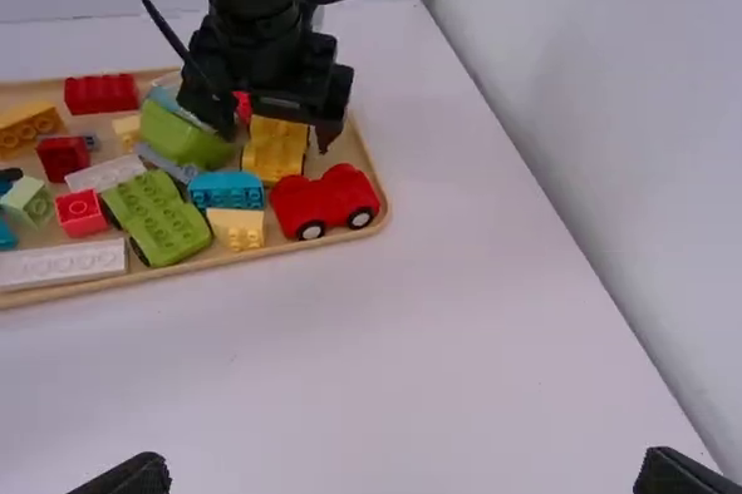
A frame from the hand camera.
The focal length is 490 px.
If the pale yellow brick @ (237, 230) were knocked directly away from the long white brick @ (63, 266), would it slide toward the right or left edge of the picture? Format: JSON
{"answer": "right"}
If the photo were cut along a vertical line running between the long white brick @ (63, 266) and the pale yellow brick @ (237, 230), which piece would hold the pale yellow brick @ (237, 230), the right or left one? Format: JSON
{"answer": "right"}
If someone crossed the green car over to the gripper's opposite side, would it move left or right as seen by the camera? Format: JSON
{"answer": "right"}
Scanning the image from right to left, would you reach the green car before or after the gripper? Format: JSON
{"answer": "after"}
